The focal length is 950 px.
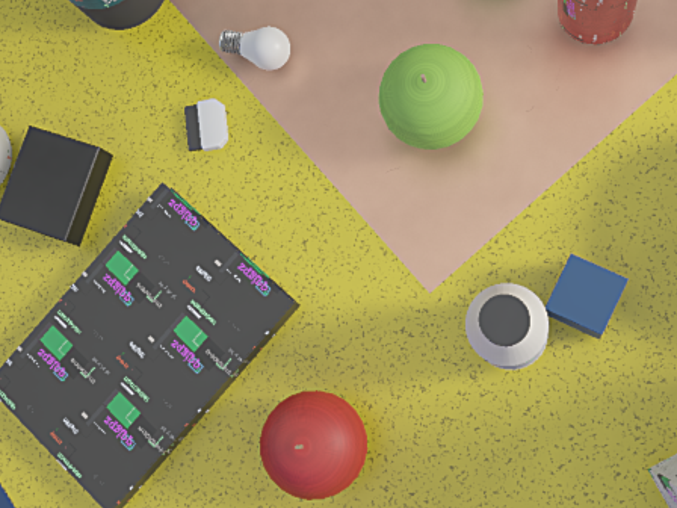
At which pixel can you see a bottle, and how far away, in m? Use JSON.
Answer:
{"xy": [506, 325], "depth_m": 0.547}

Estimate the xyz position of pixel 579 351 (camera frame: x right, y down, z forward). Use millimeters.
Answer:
(163, 66, 636)

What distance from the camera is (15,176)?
2.359ft

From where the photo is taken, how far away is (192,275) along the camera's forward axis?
0.68m

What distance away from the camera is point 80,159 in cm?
71.0

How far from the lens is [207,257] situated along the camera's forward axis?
68.3 cm

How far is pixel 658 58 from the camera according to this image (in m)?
0.66

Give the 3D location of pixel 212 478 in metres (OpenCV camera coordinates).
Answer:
(-0.090, 0.160, 0.676)

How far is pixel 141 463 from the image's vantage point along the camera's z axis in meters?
0.67

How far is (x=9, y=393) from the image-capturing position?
2.294 ft

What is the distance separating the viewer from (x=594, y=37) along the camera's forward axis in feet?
2.13
